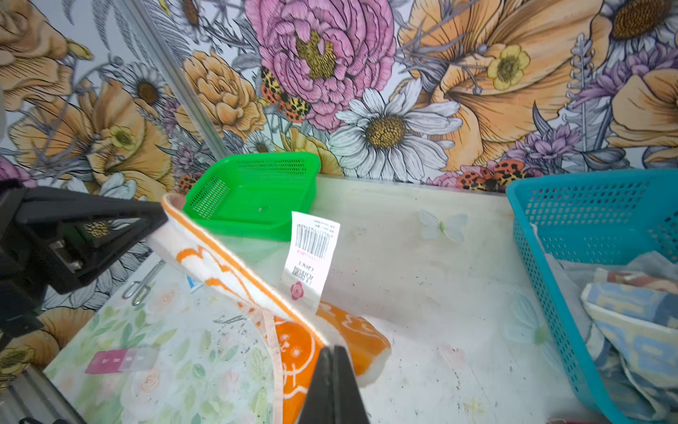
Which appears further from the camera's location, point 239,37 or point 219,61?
point 219,61

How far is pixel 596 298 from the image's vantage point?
1.078 ft

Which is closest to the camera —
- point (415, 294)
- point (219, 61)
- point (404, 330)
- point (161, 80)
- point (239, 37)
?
point (404, 330)

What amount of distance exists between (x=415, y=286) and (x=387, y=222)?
0.540 ft

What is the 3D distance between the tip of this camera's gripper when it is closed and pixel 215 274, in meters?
0.138

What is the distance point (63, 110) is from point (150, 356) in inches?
21.98

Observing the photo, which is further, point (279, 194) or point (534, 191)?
point (279, 194)

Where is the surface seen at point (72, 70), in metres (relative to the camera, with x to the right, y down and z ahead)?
(-0.598, -0.332, 0.546)

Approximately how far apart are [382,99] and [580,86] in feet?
1.092

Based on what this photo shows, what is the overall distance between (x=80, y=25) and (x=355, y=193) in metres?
0.741

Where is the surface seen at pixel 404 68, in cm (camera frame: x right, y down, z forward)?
(14.4, -29.5, 47.9)

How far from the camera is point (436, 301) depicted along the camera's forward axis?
1.442 ft

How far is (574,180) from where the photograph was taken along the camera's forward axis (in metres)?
0.409

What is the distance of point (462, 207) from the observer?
1.823ft

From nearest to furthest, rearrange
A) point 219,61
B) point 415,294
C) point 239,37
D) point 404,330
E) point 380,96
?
point 404,330, point 415,294, point 380,96, point 239,37, point 219,61

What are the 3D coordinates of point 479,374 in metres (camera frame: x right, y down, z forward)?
(0.224, 0.214, 0.360)

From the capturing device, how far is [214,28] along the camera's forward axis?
588 millimetres

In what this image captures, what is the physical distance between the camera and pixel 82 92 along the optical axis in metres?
0.565

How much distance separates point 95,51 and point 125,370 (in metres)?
0.693

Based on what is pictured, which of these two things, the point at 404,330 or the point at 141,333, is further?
the point at 141,333

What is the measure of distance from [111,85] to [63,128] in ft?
0.492

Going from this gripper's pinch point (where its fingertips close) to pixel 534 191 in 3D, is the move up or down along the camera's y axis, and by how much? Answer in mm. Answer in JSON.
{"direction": "up", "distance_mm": 106}

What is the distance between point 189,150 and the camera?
32.03 inches

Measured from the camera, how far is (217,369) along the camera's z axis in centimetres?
45.4

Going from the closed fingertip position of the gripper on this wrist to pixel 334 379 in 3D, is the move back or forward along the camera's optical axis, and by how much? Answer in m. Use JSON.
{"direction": "back", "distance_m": 0.021}

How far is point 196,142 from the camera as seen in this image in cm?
82.9

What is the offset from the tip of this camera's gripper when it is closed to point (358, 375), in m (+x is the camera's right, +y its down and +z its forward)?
(0.016, 0.032, 0.043)
